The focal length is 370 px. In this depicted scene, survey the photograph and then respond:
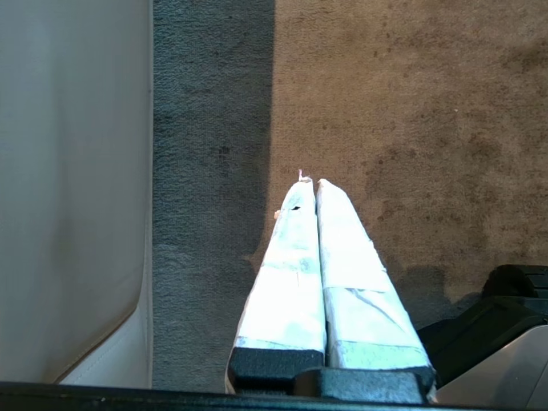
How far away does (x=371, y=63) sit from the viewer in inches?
21.66

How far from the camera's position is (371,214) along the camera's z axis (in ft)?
1.881

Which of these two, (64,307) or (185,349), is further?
(185,349)

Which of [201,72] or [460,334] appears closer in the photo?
[460,334]

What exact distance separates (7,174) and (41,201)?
2.9 centimetres

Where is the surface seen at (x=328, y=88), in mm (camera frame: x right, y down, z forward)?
(82, -176, 557)

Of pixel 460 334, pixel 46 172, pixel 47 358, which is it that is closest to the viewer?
pixel 46 172

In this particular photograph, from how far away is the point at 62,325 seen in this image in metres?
0.248

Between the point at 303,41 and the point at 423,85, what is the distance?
0.190 m

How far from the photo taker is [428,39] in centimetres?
54.2

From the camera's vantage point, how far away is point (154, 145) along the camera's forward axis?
1.902 feet

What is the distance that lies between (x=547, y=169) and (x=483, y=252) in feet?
0.513

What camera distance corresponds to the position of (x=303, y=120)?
56.4 centimetres

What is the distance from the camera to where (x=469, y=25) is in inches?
21.13

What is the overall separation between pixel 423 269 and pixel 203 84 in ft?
1.463

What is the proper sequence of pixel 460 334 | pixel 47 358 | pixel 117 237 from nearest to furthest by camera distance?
pixel 47 358 → pixel 117 237 → pixel 460 334

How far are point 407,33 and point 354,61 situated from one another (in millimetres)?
88

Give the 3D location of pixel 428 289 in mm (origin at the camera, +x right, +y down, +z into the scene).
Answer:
(245, 133, 581)

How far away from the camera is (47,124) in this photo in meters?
0.211

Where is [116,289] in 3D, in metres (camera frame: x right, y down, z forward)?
(-0.146, 0.077, 0.342)

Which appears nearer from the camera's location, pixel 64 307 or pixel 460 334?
pixel 64 307

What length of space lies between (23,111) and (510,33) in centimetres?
62.0

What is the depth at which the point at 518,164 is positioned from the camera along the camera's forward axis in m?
0.553
